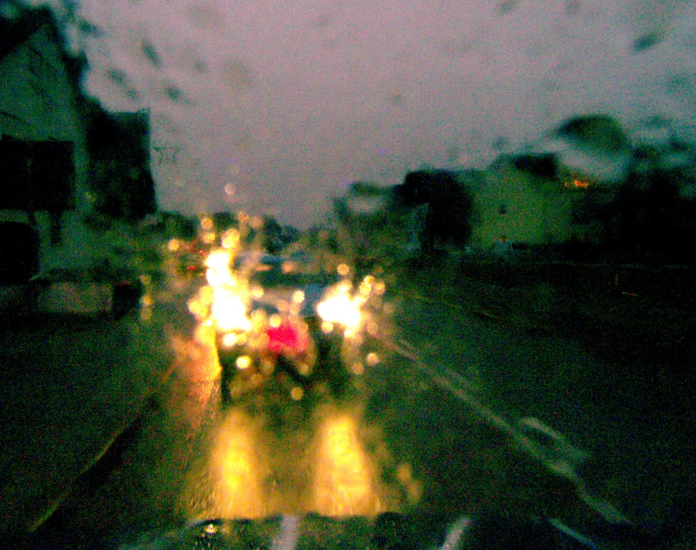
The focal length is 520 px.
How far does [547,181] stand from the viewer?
4183cm

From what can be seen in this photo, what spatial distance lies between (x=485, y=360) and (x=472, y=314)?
550 cm

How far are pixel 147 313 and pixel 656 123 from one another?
35.6 metres

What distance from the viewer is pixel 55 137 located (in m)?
18.5

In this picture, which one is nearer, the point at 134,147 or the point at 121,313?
the point at 121,313

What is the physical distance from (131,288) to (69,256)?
3378 millimetres

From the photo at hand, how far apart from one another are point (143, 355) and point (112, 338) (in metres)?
1.96

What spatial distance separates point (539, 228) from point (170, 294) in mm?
31909

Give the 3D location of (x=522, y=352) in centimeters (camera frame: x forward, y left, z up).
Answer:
(857, -272, -122)

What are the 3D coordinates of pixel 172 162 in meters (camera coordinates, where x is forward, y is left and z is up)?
(22.53, 7.96, 5.10)

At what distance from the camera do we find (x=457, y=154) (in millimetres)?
62755

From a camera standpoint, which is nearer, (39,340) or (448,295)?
(39,340)

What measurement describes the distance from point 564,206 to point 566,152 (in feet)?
14.3

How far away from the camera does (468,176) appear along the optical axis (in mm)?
60174

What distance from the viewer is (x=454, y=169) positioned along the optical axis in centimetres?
6402

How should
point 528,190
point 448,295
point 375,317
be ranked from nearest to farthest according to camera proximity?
point 375,317 → point 448,295 → point 528,190

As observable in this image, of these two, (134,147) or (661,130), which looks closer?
(134,147)

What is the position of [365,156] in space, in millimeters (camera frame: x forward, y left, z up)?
(61076, -1910, 13963)

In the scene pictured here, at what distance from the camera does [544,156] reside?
4533 centimetres

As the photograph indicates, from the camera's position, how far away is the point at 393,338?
382 inches

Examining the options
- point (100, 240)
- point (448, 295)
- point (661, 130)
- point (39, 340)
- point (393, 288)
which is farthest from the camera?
point (661, 130)

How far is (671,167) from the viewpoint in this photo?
35950 millimetres

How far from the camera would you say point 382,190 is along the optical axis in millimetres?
75056
